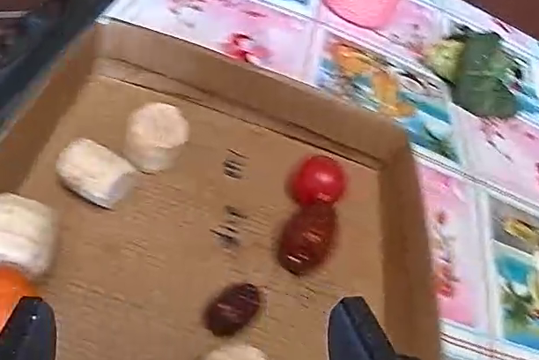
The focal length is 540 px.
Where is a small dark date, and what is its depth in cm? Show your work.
Location: (233, 309)
Opposite edges: (205, 328), (261, 289)
Span in the image = √((261 − 205)² + (328 − 289)²) = 68 px
Physical span ≈ 3.0 cm
Distance = focal length × physical span ÷ span in the image = 540 × 3.0 ÷ 68 = 23.8 cm
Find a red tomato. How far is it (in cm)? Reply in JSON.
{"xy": [317, 179], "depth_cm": 28.2}
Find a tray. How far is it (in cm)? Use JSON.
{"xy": [402, 240], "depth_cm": 27.4}
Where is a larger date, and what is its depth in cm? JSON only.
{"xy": [310, 236], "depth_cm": 25.0}
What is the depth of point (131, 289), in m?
0.231
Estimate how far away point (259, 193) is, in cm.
29.4
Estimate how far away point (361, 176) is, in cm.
33.2
